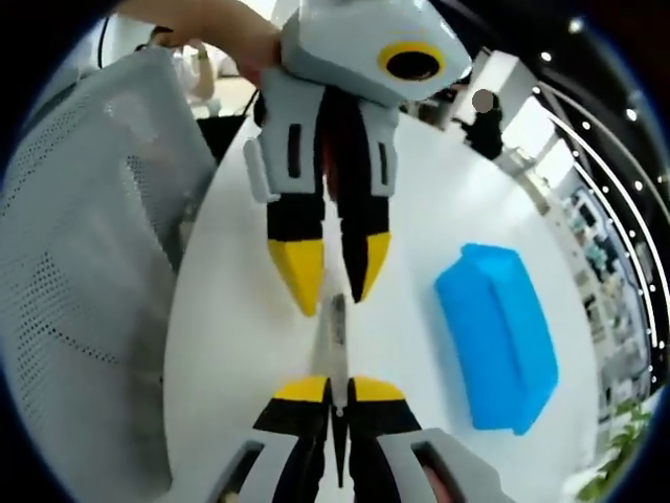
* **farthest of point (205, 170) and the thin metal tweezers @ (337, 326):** point (205, 170)
